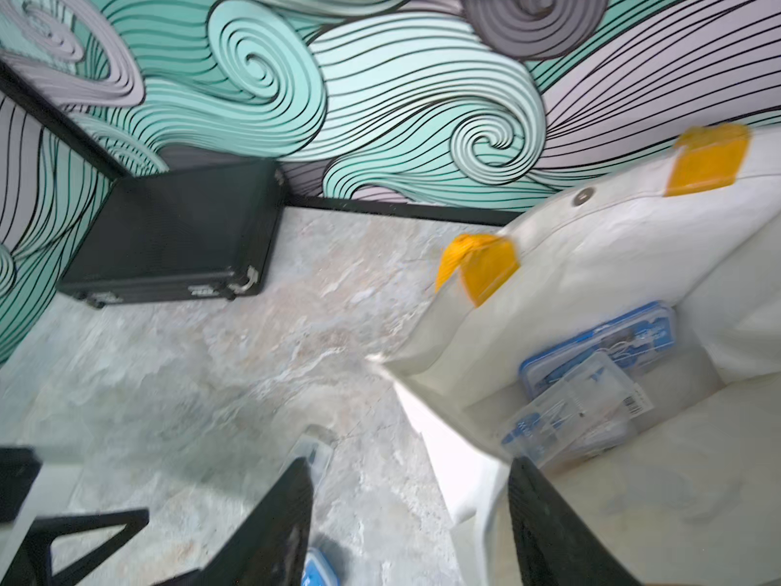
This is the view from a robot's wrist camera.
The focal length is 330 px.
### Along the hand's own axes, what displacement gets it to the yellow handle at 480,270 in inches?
Right: 1.7 in, up: 0.6 in, forward: 4.3 in

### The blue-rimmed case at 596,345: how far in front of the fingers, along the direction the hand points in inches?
~7.6 in

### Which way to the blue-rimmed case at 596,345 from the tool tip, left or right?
Right

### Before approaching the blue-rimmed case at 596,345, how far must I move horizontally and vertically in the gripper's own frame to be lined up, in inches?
Right: 7.1 in, down: 3.7 in

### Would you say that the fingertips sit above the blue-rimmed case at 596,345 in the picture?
No

